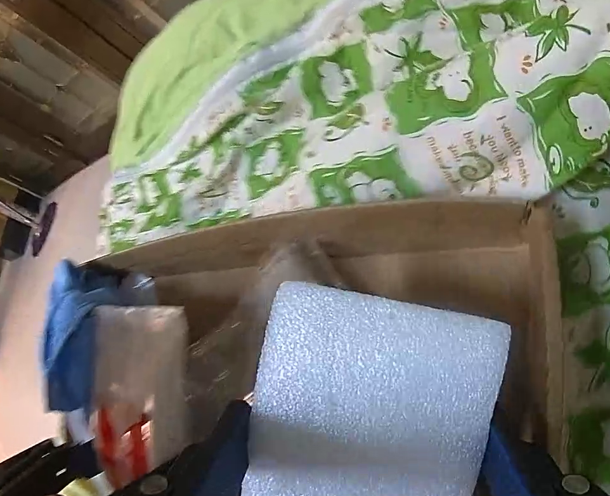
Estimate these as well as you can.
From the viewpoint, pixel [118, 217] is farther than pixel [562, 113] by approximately 23.4 cm.
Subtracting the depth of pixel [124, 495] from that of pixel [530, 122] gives 4.2 cm.
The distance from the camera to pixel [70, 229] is 161.6 cm.
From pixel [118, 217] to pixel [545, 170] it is 33.6 cm.
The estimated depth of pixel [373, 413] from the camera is 9.7 cm.
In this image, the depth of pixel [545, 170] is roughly 11.2 cm.
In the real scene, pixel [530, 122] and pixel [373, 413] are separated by 10.4 cm, point to point.
